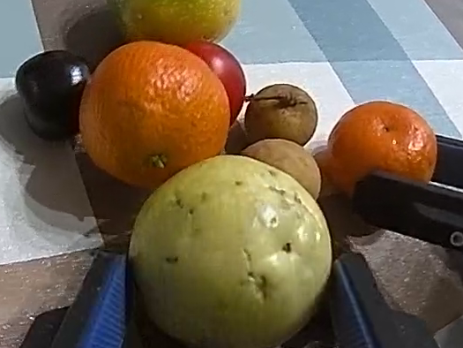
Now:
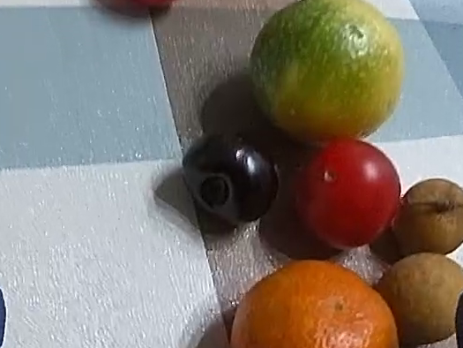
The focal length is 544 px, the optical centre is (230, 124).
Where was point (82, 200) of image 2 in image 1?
out of view
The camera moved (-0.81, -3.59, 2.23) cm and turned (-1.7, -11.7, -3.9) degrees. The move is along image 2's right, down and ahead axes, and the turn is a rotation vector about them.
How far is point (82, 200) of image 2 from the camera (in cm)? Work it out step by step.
Same point in image 1: out of view, so can't triangulate
Estimated depth ≈ 14.7 cm
